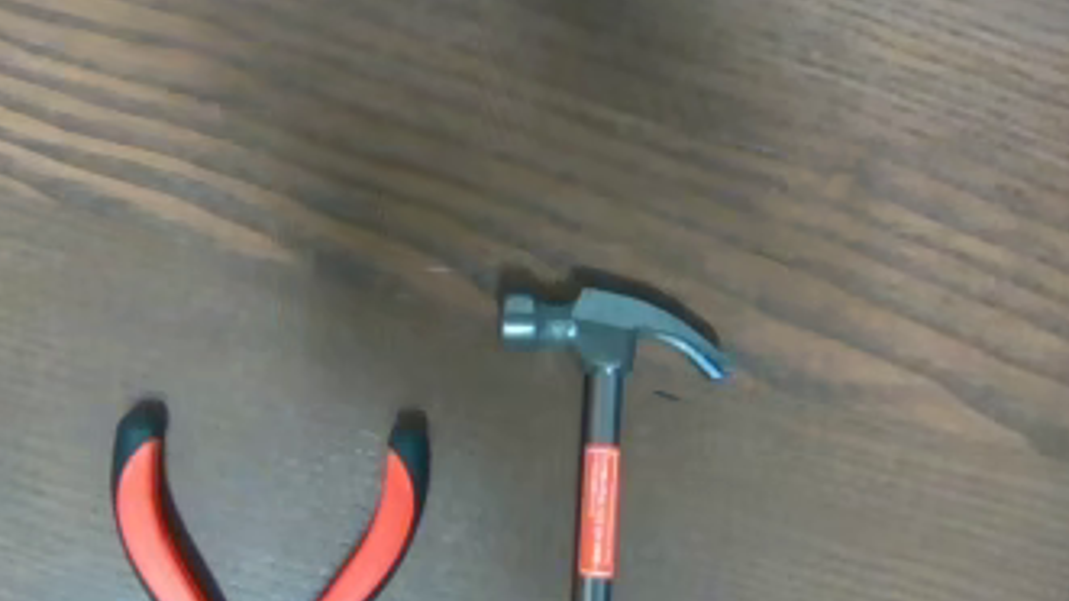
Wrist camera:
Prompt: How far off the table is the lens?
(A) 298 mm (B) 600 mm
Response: A

